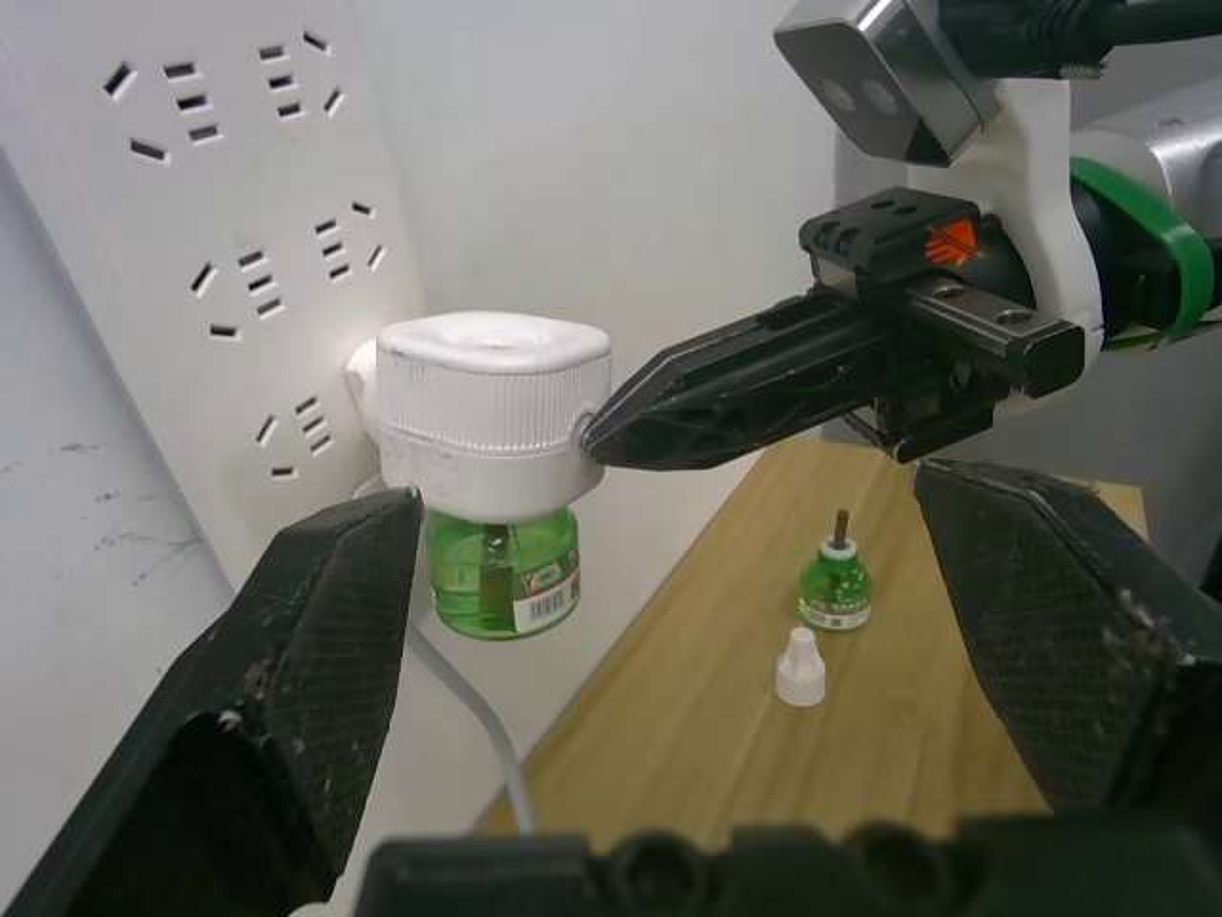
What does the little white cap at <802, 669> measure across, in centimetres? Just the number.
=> 2.5
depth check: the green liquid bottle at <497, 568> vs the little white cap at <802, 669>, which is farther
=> little white cap
